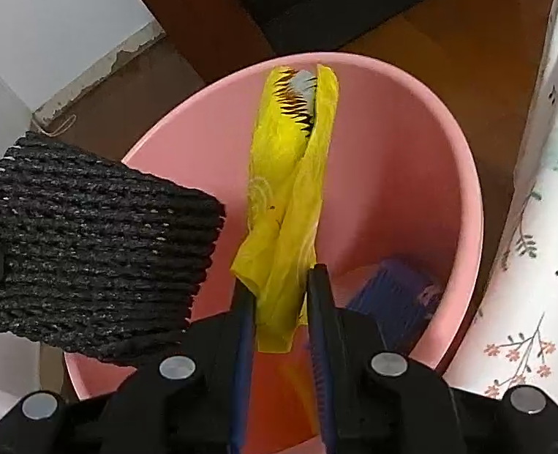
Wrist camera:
Could you work out the distance between the point at column 74, row 94 and the point at column 292, row 238 (cm)? Just the number.
Answer: 182.4
In terms of depth, which comes first from the camera: the point at column 225, row 99 or the point at column 330, row 427?
Answer: point at column 330, row 427
Does the point at column 181, row 6 lie beyond 65 centimeters of the camera? (yes/no)
Answer: Yes.
please estimate depth for the point at column 119, row 354
(in cm) Just the number.
Answer: 14.9
Need the farther of the point at column 292, row 238 and the point at column 496, row 428 from the camera.
Answer: point at column 292, row 238
